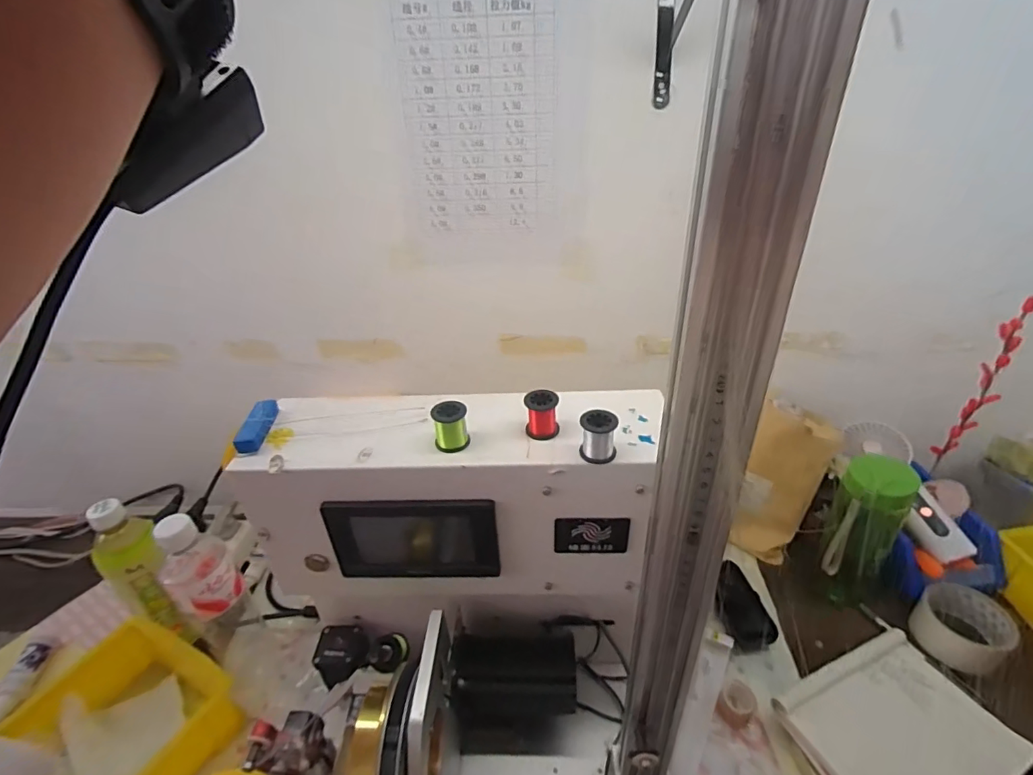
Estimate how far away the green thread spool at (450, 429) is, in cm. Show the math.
Edges: (450, 400), (450, 453)
True span ≈ 4.1 cm
Span in pixels = 453 - 400 = 53 px
Focal length ≈ 500 px
Distance = focal length · true span / span in pixels = 500 · 4.1 / 53 = 38.7 cm
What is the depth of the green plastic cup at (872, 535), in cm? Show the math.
Edges: (897, 458), (828, 598)
True span ≈ 18.7 cm
Span in pixels = √((897 - 828)² + (598 - 458)²) = 156 px
Distance = focal length · true span / span in pixels = 500 · 18.7 / 156 = 59.9 cm
